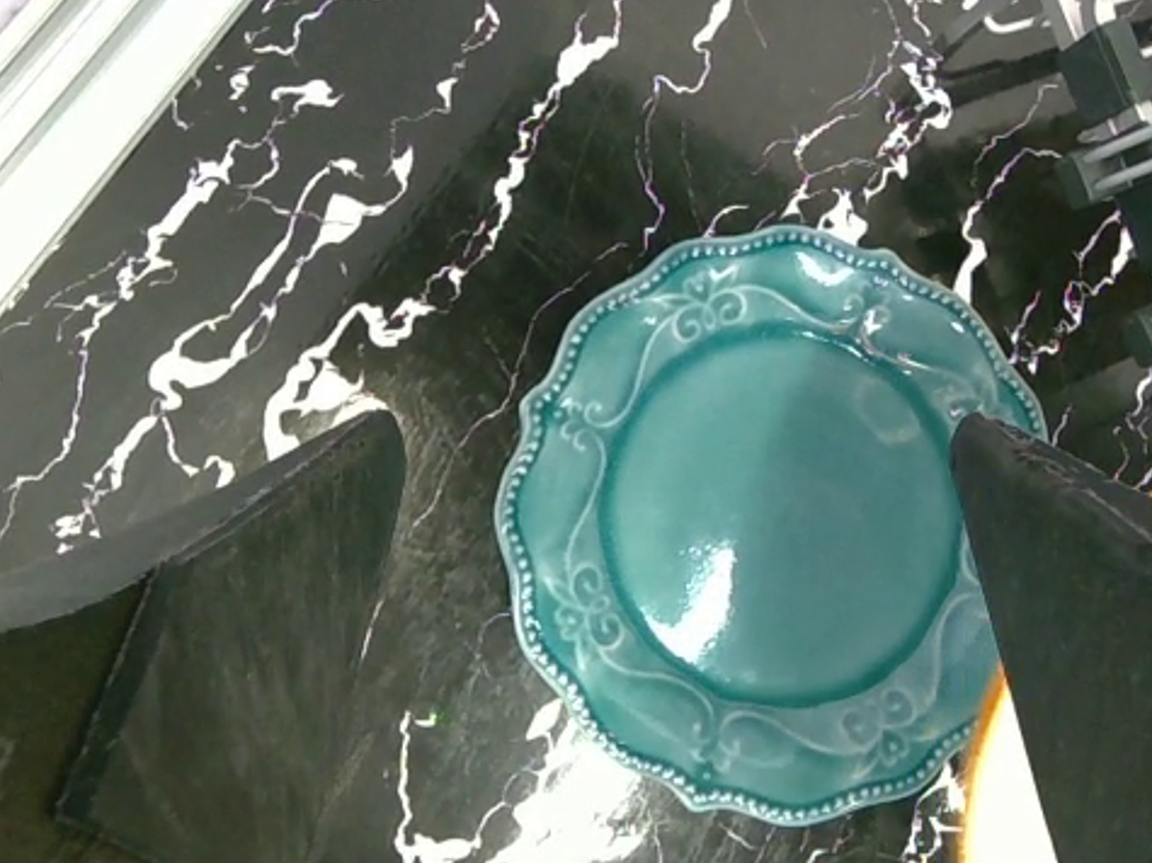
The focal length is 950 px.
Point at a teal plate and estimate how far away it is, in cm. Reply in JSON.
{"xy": [728, 517], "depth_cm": 34.7}
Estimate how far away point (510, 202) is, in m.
0.35
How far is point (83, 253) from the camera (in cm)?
32.2
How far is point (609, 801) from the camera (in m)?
0.33
